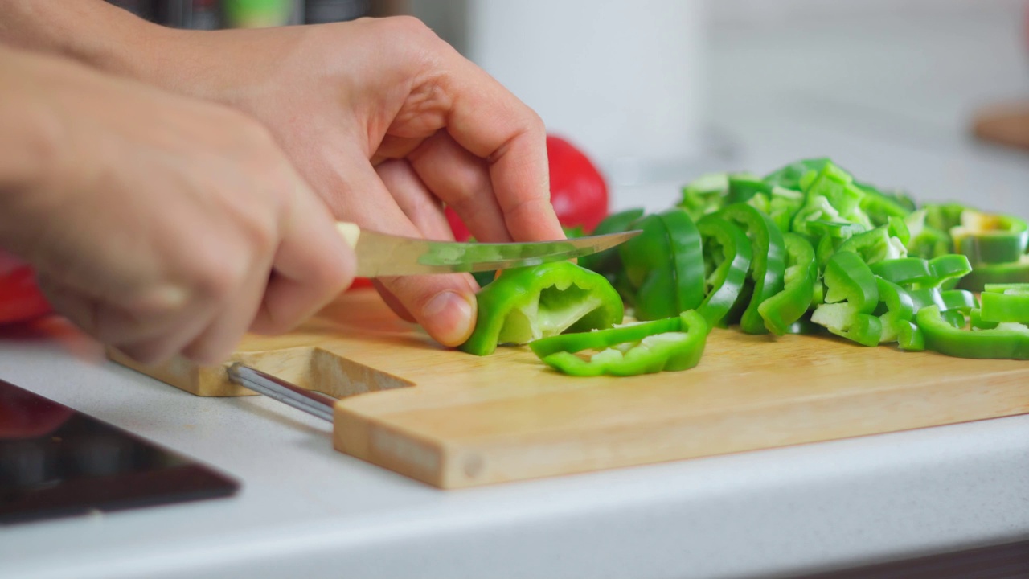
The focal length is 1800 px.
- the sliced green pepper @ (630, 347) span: 6.0 centimeters
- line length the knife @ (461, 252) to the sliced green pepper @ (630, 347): 7.5 centimeters
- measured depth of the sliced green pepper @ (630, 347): 66.6 centimeters
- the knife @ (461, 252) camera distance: 64.3 centimeters
